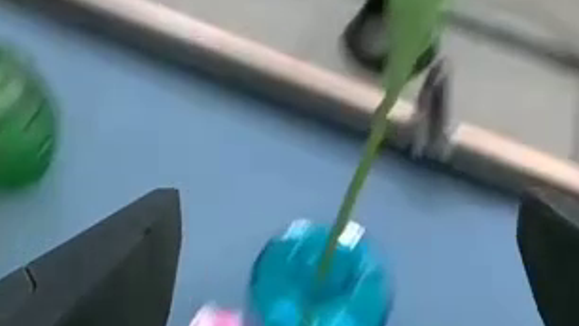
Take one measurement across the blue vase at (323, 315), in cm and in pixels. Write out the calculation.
Physical span ≈ 6.0 cm
Opposite edges: (247, 312), (387, 318)
Span in the image = √((387 − 247)² + (318 − 312)²) = 140 px
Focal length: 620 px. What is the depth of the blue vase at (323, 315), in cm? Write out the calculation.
Distance = focal length × physical span ÷ span in the image = 620 × 6.0 ÷ 140 = 26.6 cm
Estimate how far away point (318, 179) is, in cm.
39.2
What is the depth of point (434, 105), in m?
0.40
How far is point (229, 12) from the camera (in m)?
1.69
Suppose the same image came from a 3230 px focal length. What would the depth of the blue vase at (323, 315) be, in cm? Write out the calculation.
Distance = focal length × physical span ÷ span in the image = 3230 × 6.0 ÷ 140 = 138.4 cm
